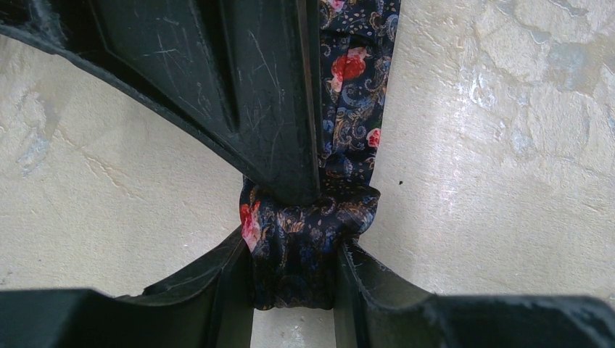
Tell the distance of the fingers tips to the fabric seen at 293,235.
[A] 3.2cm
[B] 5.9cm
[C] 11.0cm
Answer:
[A]
